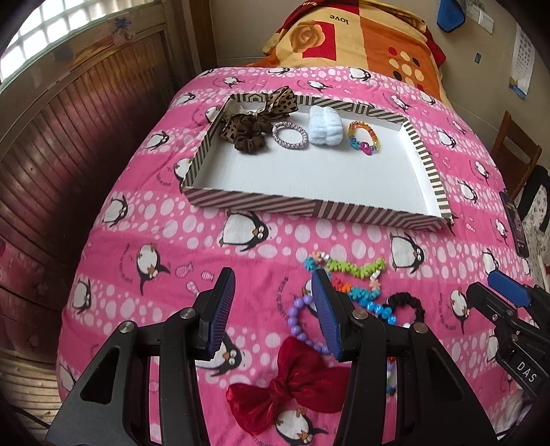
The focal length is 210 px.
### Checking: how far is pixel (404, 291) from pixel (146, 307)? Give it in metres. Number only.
0.276

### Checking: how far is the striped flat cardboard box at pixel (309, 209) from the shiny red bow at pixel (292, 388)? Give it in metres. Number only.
0.174

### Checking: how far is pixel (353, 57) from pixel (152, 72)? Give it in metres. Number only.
0.531

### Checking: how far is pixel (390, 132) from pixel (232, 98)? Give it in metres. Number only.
0.295

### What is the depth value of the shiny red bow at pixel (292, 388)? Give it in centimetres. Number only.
13.8

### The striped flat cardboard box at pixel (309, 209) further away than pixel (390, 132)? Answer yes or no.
no

